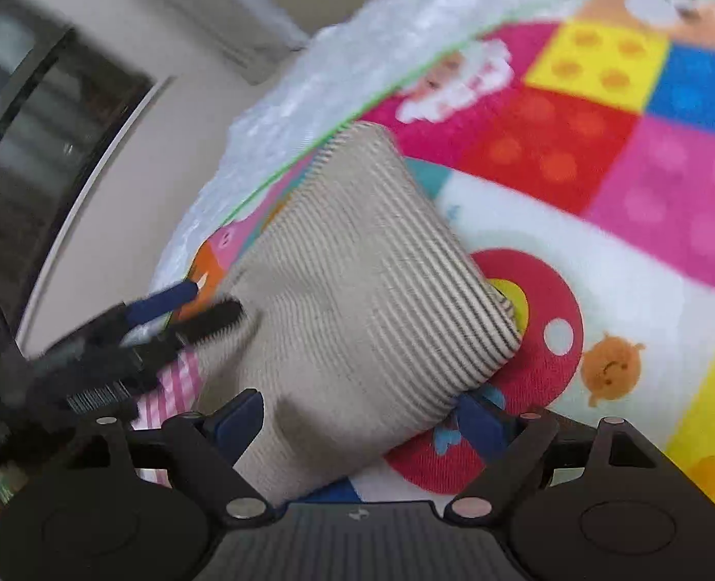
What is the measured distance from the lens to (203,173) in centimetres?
148.3

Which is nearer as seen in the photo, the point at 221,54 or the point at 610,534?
the point at 610,534

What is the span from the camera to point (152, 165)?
134.7 centimetres

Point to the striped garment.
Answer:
(354, 287)

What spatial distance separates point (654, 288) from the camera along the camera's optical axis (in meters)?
0.132

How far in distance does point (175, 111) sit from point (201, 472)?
5.471ft

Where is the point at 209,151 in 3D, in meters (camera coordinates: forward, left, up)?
(1.475, 0.628, 0.599)

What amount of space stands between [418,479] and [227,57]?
170.6 cm

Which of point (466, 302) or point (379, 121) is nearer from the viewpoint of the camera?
point (466, 302)

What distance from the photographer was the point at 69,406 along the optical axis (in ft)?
0.418

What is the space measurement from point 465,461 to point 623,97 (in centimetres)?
23.6

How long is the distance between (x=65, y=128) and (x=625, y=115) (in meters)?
1.793

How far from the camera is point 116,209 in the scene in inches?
50.93

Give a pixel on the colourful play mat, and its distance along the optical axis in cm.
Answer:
(662, 163), 14.7 cm

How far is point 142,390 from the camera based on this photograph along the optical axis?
5.88 inches

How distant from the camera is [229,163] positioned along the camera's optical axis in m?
0.638

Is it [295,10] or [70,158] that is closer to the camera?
[295,10]

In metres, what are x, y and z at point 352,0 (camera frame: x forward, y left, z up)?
(0.619, 0.010, 0.594)

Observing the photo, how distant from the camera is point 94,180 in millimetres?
1205
